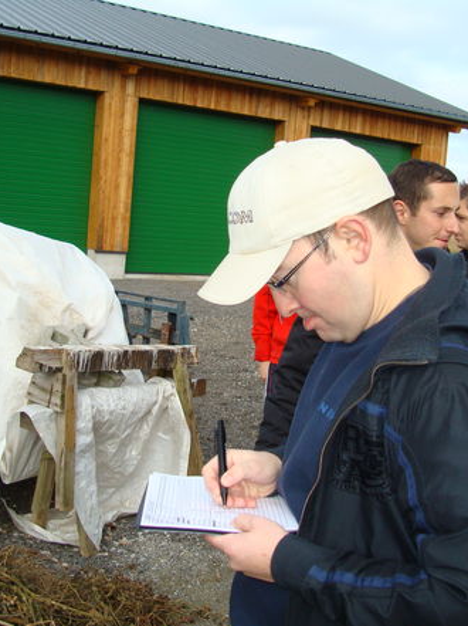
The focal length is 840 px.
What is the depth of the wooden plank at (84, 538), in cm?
450.4
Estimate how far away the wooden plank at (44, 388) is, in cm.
467.6
